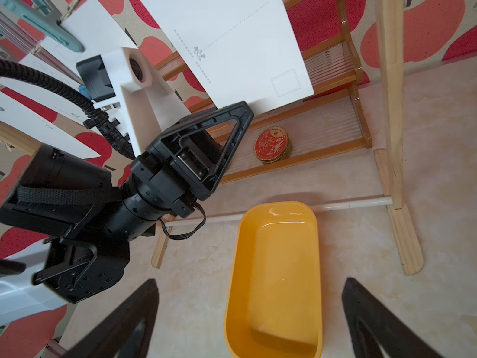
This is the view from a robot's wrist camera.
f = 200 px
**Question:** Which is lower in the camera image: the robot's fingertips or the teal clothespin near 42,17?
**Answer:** the robot's fingertips

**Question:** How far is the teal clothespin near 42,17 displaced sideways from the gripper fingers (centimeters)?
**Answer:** left: 17.4cm

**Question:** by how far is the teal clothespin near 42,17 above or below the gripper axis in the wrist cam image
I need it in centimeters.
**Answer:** up: 12.2cm

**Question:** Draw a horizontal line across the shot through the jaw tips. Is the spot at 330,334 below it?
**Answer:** yes

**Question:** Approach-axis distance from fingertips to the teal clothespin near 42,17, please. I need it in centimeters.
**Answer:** approx. 14.3cm

